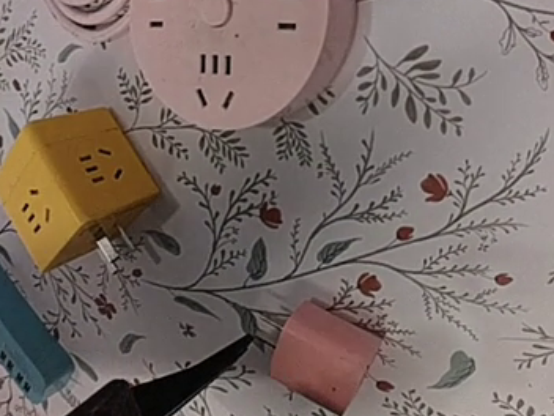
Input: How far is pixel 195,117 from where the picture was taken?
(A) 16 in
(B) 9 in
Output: B
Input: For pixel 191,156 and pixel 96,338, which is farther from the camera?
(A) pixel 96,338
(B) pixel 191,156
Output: A
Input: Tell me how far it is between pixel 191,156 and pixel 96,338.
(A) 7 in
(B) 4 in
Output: A
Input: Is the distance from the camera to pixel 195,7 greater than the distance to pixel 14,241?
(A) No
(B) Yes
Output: A
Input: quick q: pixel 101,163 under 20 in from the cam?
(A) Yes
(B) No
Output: A
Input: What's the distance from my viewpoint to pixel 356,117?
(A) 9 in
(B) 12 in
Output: A
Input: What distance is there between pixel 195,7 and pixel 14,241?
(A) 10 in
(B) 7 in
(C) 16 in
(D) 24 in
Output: A
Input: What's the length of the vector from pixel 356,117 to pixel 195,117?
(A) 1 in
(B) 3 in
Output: B
